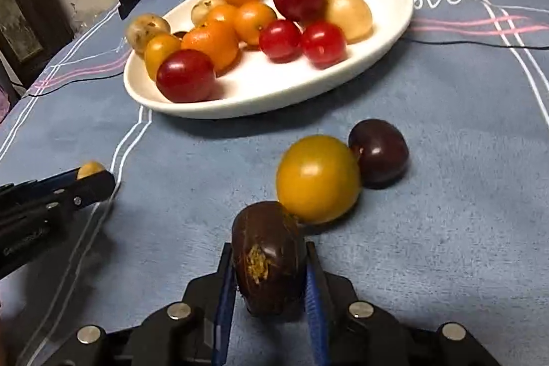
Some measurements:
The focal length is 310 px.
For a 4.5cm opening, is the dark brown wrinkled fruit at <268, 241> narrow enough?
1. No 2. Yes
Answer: 2.
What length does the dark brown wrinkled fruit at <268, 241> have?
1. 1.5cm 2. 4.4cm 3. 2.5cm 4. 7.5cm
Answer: 2.
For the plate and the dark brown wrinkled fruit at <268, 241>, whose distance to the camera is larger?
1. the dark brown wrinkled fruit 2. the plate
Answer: 2.
